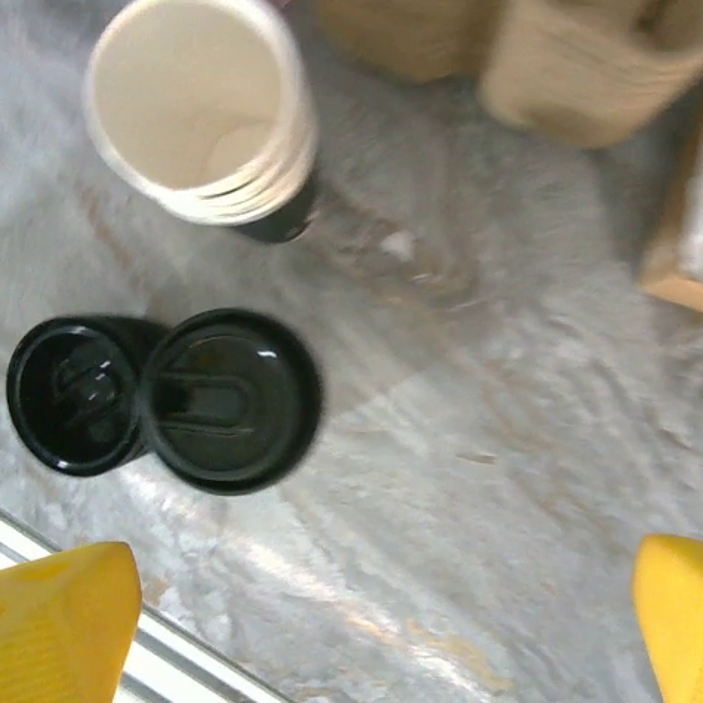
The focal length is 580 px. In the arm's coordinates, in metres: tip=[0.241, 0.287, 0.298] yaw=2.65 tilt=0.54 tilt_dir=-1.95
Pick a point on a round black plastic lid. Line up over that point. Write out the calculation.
Round black plastic lid: at (233, 391)
Going straight down, the gripper lands at: (414, 444)
Offset right in the image ≈ -0.079 m
Offset up in the image ≈ 0.034 m
Image right, in the arm's axes = (cos(yaw), sin(yaw)) = (cos(2.65), sin(2.65)) = (-0.882, 0.472)
Image up, in the arm's axes = (-sin(yaw), cos(yaw)) = (-0.472, -0.882)
Move = offset right * image right + offset up * image up = -0.079 * (-0.882, 0.472) + 0.034 * (-0.472, -0.882) = (0.054, -0.067) m
Goal = tip + move = (0.241, 0.287) + (0.054, -0.067) = (0.295, 0.220) m
Distance to move = sqrt(0.054^2 + (-0.067)^2) = 0.086 m
Lined up already (within 0.02 m)? 0.086 >= 0.02, so no
